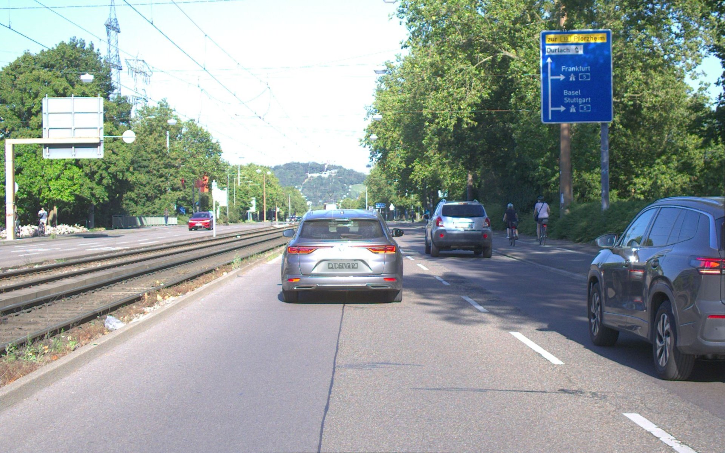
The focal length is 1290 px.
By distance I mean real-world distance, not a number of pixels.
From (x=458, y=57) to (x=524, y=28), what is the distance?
626 centimetres

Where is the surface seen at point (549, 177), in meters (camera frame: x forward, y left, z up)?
(67.01, -9.81, 2.28)

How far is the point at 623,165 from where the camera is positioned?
6711cm

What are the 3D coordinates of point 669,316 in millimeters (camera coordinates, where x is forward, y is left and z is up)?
(11549, -2759, -843)

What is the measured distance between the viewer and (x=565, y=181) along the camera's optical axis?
67.3 meters

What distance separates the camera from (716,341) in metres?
10.3

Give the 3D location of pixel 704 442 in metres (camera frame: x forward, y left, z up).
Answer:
(8.44, -2.24, -1.43)

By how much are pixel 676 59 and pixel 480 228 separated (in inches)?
1093

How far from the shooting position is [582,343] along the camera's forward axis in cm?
1455

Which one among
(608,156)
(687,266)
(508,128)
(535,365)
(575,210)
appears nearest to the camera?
(687,266)

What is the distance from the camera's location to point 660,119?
6717 cm

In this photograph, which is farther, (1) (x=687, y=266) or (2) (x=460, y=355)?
(2) (x=460, y=355)

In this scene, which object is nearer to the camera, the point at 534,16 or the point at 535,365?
the point at 535,365

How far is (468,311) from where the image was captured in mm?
18409

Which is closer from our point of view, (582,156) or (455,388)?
(455,388)

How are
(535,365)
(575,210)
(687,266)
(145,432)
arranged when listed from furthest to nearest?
(575,210) > (535,365) > (687,266) > (145,432)

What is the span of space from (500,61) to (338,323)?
49439mm

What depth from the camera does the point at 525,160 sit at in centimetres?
6801

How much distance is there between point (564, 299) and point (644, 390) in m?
10.4

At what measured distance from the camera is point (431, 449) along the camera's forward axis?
812 centimetres

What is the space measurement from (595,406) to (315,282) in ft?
28.5

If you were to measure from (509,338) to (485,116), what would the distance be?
58.3 metres

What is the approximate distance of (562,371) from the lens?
39.7 feet
